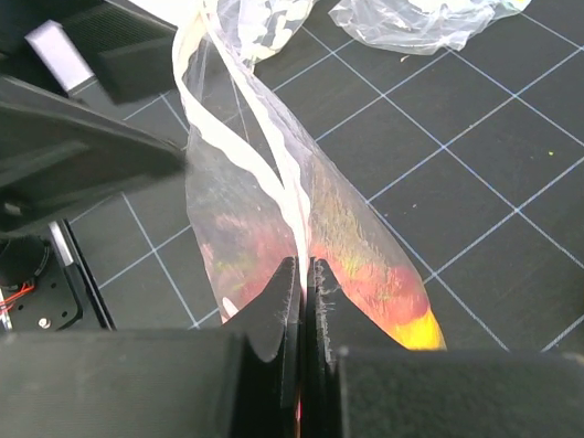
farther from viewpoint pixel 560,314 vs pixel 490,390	pixel 560,314
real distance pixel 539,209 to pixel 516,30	0.254 m
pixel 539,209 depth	0.415 m
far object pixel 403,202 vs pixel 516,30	pixel 516,30
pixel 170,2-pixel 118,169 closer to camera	pixel 118,169
